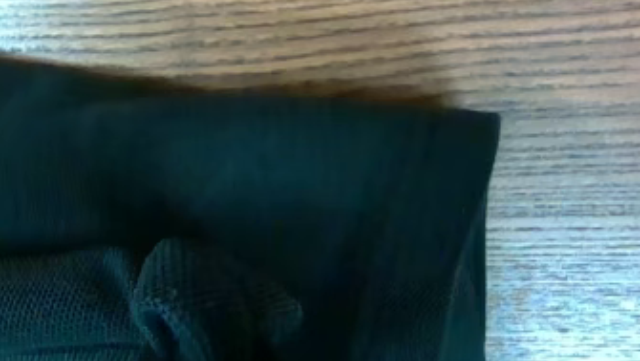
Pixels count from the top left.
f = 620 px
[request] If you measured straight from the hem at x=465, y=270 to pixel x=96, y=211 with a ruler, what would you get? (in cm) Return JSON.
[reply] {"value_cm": 10.1}
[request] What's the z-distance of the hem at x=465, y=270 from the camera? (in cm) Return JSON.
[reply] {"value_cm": 17.4}
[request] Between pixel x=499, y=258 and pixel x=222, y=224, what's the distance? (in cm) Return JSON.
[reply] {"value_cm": 7.7}
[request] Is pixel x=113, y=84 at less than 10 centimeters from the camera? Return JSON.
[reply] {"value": false}
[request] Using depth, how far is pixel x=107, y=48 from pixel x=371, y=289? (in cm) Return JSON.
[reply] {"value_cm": 9.5}
